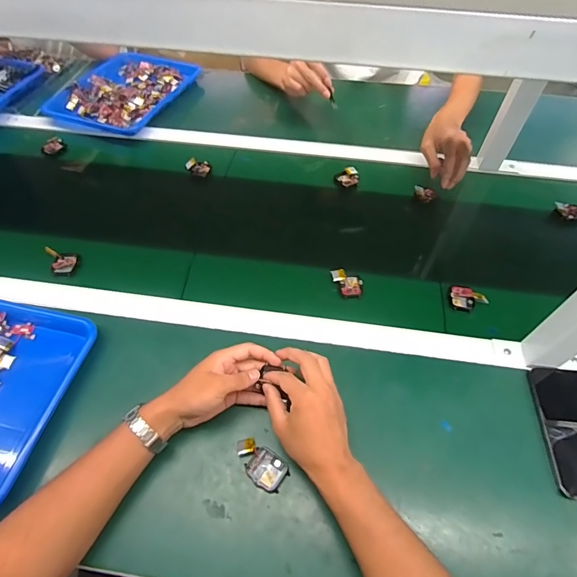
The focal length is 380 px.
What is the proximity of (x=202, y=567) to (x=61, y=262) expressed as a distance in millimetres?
478

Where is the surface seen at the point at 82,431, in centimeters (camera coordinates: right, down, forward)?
(-26.7, 18.6, 49.8)

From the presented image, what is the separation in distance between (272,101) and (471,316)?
66.9cm

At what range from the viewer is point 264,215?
1338 millimetres

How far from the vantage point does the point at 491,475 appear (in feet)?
1.512

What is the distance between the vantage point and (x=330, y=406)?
414 millimetres

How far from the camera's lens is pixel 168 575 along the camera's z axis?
1.304 feet

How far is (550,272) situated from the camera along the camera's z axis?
72.4 cm

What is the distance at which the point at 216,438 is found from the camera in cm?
47.5

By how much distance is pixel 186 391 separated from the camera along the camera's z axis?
435 millimetres

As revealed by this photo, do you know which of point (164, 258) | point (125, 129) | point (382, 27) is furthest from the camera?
point (125, 129)

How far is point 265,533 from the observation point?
1.384 ft

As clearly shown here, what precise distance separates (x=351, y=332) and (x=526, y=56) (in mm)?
387

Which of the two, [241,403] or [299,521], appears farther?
[241,403]

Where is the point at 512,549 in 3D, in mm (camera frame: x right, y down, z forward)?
(240, 279, 411)

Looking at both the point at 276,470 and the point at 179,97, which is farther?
the point at 179,97

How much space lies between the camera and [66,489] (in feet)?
1.279

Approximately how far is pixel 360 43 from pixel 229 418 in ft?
1.386

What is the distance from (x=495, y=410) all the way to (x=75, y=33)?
595mm

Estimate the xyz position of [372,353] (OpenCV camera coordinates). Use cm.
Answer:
(11.9, 9.2, 54.2)

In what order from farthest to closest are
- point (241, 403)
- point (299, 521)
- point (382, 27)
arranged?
point (241, 403), point (299, 521), point (382, 27)

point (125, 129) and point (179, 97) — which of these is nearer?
point (125, 129)

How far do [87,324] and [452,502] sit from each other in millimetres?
511
